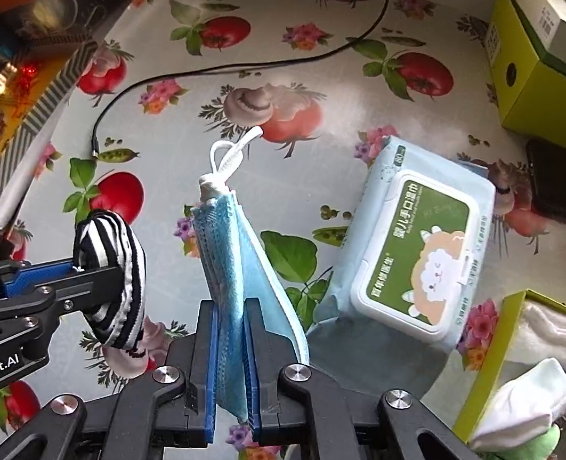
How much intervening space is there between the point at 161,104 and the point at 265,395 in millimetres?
336

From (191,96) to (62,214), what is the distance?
0.193m

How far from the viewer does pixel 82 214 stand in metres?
0.293

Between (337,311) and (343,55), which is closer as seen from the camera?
(337,311)

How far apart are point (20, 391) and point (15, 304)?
0.263 meters

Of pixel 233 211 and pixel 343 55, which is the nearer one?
pixel 233 211

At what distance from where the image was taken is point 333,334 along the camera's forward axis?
191mm

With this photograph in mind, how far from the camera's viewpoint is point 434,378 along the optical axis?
0.173 meters

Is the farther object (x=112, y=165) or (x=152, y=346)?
(x=112, y=165)

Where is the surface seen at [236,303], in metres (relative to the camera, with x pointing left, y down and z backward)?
(0.015, 0.025, -0.111)

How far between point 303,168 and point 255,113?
3.08 inches

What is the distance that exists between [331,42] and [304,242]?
23.9cm

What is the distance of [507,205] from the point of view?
25.0 centimetres

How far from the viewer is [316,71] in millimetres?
318

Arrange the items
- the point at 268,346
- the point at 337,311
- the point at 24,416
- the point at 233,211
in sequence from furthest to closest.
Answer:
the point at 24,416
the point at 337,311
the point at 233,211
the point at 268,346

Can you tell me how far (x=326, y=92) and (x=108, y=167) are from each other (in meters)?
0.240

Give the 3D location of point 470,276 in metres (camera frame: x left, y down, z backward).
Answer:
(-0.116, 0.028, -0.176)

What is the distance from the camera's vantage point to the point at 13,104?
1.275 feet

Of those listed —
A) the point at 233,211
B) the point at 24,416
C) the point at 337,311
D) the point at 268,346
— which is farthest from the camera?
the point at 24,416

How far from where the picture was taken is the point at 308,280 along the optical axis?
24.9 centimetres

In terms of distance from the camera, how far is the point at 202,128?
30.8cm

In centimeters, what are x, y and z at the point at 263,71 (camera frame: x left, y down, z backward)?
(1.7, -17.0, -32.5)

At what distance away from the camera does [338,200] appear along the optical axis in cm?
26.7
